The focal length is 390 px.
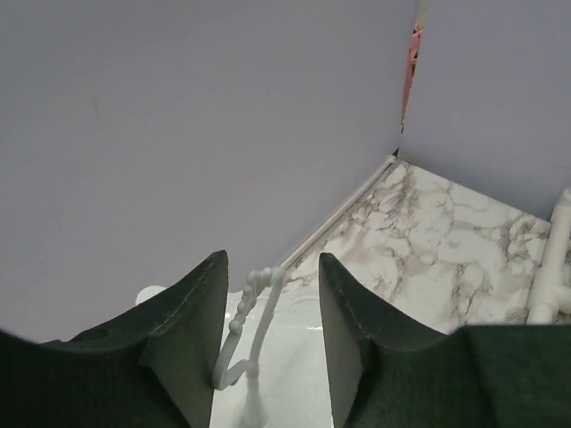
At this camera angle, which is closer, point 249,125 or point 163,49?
point 163,49

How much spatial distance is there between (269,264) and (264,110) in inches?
9.42

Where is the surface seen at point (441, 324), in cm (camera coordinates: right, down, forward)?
(20.4, 14.5, 51.0)

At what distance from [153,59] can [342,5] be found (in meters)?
0.269

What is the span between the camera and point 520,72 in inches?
22.52

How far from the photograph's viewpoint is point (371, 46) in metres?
0.558

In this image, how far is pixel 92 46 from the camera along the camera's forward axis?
264mm

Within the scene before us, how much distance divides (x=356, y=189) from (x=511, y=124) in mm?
270

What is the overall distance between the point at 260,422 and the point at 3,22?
0.261m

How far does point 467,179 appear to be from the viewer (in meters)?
0.733

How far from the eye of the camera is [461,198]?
67.7cm

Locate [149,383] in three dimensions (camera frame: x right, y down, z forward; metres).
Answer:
(-0.023, 0.028, 0.065)

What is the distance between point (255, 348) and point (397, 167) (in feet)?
1.982

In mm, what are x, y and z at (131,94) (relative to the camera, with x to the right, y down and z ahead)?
(-119, -92, 301)

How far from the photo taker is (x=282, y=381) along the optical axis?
21.1 cm

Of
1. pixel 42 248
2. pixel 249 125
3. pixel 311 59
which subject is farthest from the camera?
pixel 311 59

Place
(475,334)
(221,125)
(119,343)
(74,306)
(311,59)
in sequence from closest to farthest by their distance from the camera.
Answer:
(475,334) → (119,343) → (74,306) → (221,125) → (311,59)

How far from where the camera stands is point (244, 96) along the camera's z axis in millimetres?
399

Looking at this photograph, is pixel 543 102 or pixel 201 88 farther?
pixel 543 102

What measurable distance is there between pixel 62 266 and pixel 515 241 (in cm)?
61.2

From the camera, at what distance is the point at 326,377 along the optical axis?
21.1cm

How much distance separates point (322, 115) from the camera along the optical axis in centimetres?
53.0

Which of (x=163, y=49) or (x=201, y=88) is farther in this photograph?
(x=201, y=88)
